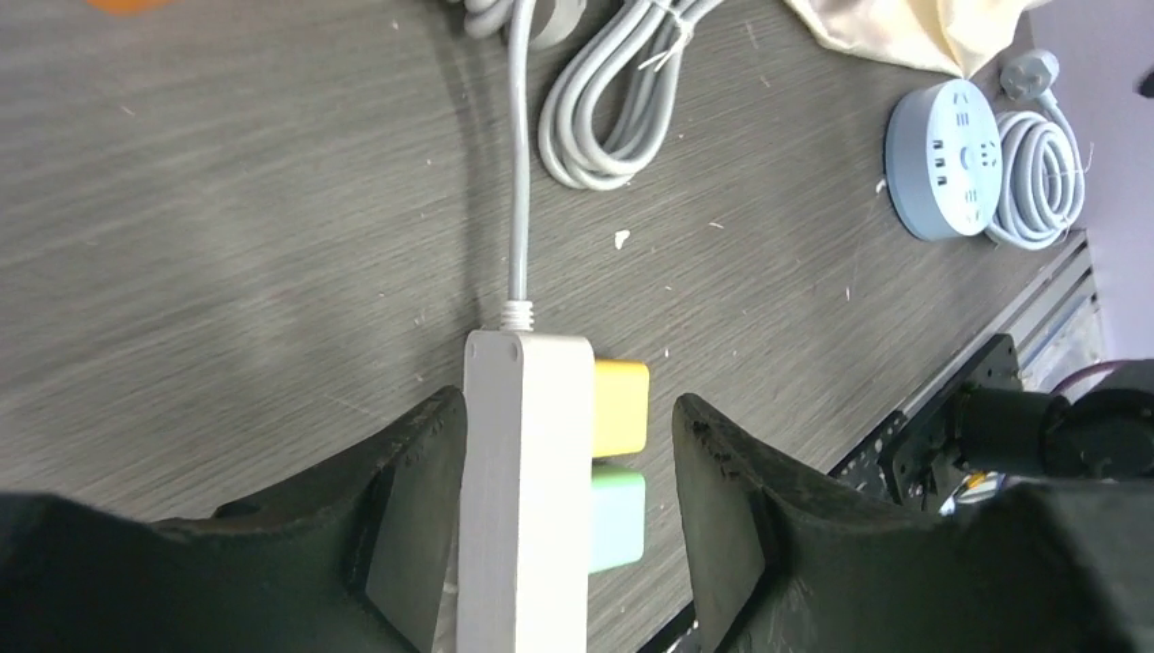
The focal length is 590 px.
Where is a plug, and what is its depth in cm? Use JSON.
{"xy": [1032, 71], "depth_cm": 47.0}
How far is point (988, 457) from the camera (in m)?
0.412
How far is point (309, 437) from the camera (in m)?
0.211
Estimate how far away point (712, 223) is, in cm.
31.6
